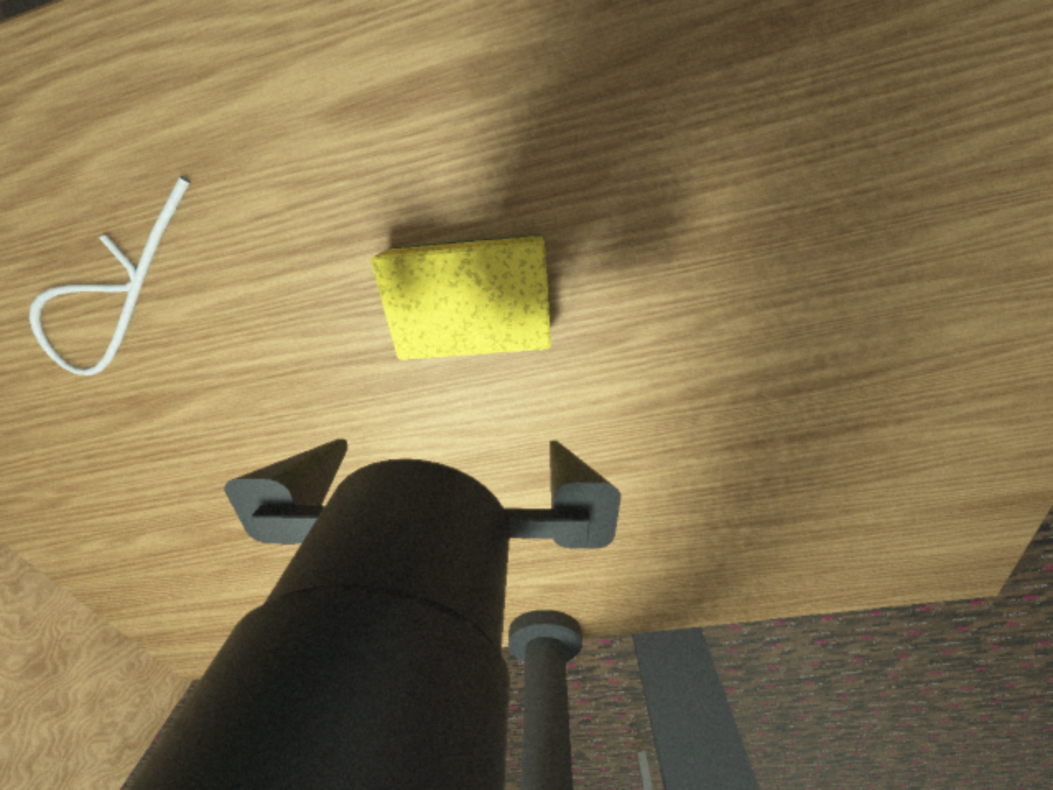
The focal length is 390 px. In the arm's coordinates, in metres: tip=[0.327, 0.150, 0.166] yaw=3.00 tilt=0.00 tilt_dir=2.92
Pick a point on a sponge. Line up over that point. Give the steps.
Sponge: pixel (466, 297)
Going straight down, the gripper lands at: (481, 340)
Gap right in the picture ≈ -0.003 m
Gap up in the picture ≈ 0.042 m
Picture right, in the arm's axes = (cos(yaw), sin(yaw)) = (cos(3.00), sin(3.00)) = (-0.990, 0.141)
Picture up, in the arm's axes = (-sin(yaw), cos(yaw)) = (-0.141, -0.990)
Move = gap right × picture right + gap up × picture up = -0.003 × (-0.990, 0.141) + 0.042 × (-0.141, -0.990) = (-0.003, -0.042) m
Target = tip + move = (0.327, 0.150) + (-0.003, -0.042) = (0.324, 0.108) m
Distance to move = √((-0.003)² + (-0.042)²) = 0.042 m
Lined up already (within 0.02 m)? 0.042 ≥ 0.02, so no
